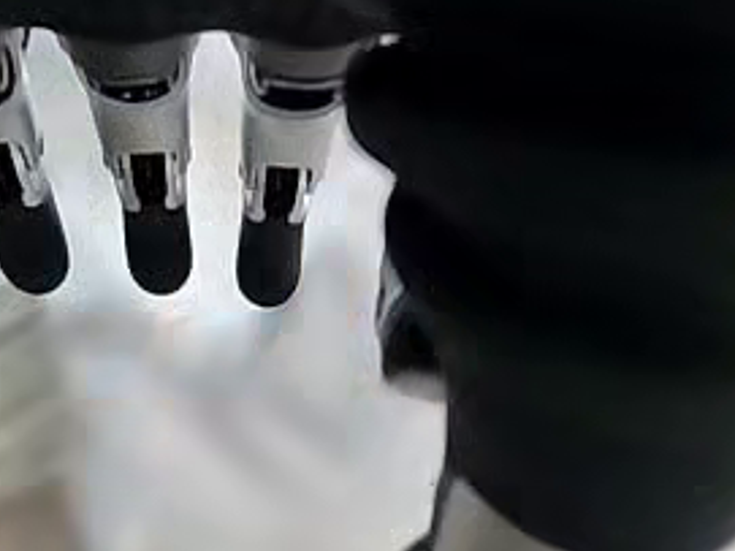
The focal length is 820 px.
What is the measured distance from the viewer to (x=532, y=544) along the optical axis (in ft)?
0.27

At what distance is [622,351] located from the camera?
0.07 m

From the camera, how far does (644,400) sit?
69mm

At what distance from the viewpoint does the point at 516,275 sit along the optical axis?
69 millimetres

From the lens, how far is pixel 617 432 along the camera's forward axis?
0.07 meters

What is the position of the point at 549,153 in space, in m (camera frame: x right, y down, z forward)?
(0.012, -0.008, 0.061)

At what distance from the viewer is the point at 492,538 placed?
85mm

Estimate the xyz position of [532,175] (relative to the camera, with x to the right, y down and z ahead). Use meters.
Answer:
(0.011, -0.007, 0.062)

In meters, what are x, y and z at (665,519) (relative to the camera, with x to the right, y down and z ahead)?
(0.026, 0.022, 0.077)

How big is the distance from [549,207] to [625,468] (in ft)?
0.08

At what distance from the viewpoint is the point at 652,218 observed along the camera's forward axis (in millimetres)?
60

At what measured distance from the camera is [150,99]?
5.89 inches

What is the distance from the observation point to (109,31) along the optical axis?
0.292ft
